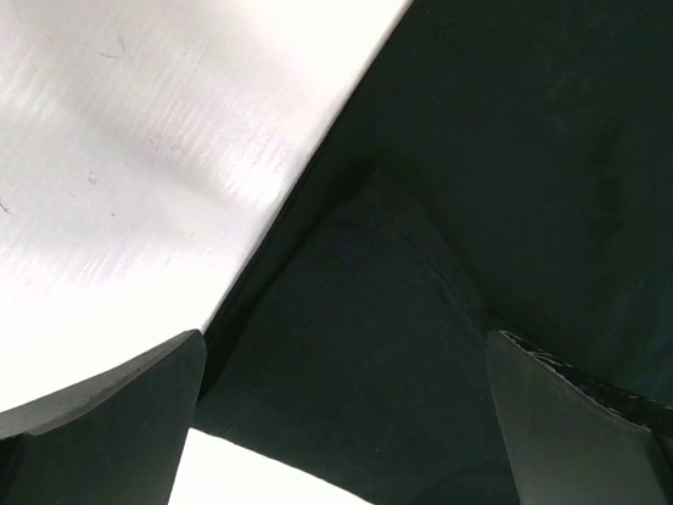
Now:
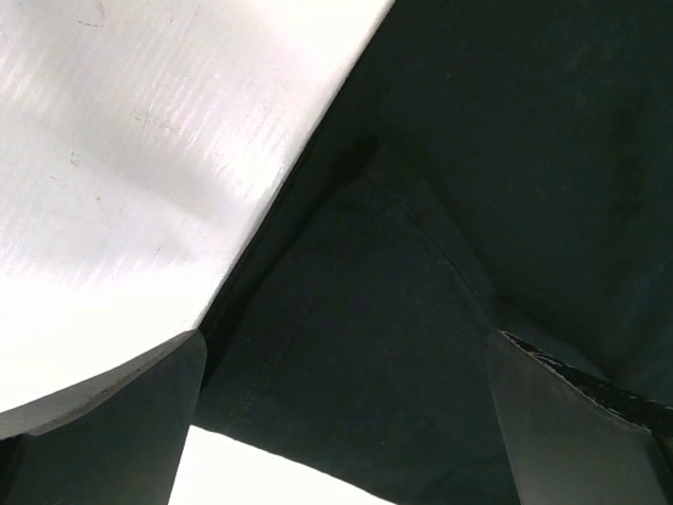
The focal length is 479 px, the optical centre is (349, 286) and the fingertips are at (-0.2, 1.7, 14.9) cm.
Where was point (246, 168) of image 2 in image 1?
[250, 187]
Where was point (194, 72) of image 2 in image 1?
[204, 99]
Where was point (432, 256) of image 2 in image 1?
[423, 270]
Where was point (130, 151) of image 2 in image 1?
[144, 171]
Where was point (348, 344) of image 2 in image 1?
[344, 354]
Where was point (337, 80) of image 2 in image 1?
[336, 107]
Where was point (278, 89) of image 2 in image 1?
[281, 114]
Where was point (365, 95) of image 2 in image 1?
[361, 121]
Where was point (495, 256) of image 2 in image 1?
[484, 271]
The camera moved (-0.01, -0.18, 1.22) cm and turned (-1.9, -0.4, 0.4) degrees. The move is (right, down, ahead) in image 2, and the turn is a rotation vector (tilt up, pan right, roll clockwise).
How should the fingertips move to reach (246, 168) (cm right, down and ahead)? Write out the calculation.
Same point in image 1: (250, 187)
Lens distortion: small
Corrected for the turn = (250, 187) rotated by (1.9, 0.4, -0.4) degrees = (252, 171)
Parallax in x = 252 - 246 = 6 px, too small to triangulate
Depth by eye: about 17.3 cm
Right of the camera = (x - centre x) * depth / focal length = (246 - 349) * 17.3 / 479 = -3.7 cm
Down from the camera = (y - centre y) * depth / focal length = (168 - 286) * 17.3 / 479 = -4.3 cm
From the fingertips = (right, down, depth) - fingertips = (-3.7, -4.3, 17.3) - (-0.2, 1.7, 14.9) = (-3.5, -6.0, 2.4) cm
Between the fingers? no
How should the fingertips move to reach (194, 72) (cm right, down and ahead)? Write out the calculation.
Same point in image 1: (204, 99)
Lens distortion: small, but the shift is too small to rely on once the turn is undone
Depth by eye: about 15.7 cm
Right of the camera = (x - centre x) * depth / focal length = (194 - 349) * 15.7 / 479 = -5.1 cm
Down from the camera = (y - centre y) * depth / focal length = (72 - 286) * 15.7 / 479 = -7.0 cm
From the fingertips = (right, down, depth) - fingertips = (-5.1, -7.0, 15.7) - (-0.2, 1.7, 14.9) = (-4.9, -8.7, 0.8) cm
Between the fingers? no
